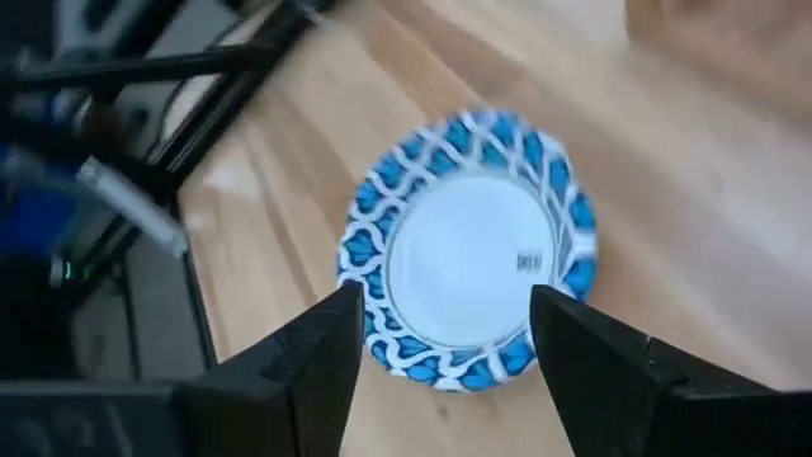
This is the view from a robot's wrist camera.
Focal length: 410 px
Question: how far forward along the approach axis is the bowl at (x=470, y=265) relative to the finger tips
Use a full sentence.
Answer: Along where the gripper points, the separation between its tips and the bowl at (x=470, y=265) is 6.0 inches.

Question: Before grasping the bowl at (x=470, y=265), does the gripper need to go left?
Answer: no

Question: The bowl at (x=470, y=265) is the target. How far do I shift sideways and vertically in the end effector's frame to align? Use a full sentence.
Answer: To line the gripper up with the bowl at (x=470, y=265) in its own frame, it should move 1.0 inches right and 2.4 inches down.

